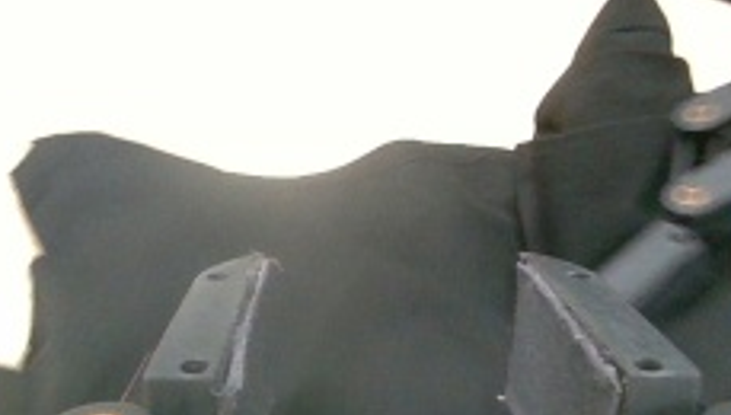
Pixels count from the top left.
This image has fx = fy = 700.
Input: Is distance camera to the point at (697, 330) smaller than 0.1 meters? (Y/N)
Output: N
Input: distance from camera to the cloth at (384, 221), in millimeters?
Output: ~253 millimeters
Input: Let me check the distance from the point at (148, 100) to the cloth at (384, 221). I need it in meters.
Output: ~0.124 meters
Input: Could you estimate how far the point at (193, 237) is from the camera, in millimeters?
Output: ~238 millimeters
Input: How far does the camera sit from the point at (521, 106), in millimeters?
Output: ~341 millimeters
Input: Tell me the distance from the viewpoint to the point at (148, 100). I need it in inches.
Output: ~11.9 inches
